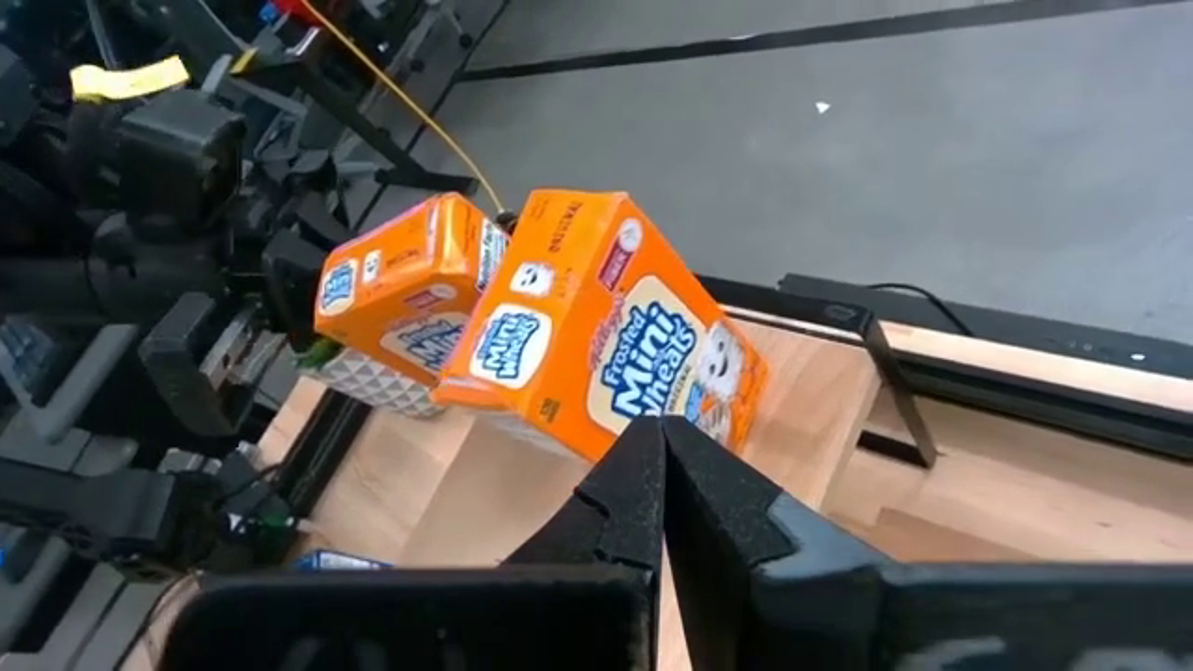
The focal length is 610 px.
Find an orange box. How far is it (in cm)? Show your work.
Location: (603, 343)
Opposite edges: (574, 452), (662, 238)
Apparent span = √((662 - 574)² + (452 - 238)²) = 231 px
Physical span ≈ 6.5 cm
Distance = focal length · physical span / apparent span = 610 · 6.5 / 231 = 17.2 cm
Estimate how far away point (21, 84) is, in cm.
24.7
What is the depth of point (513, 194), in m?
2.301
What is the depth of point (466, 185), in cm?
252.7
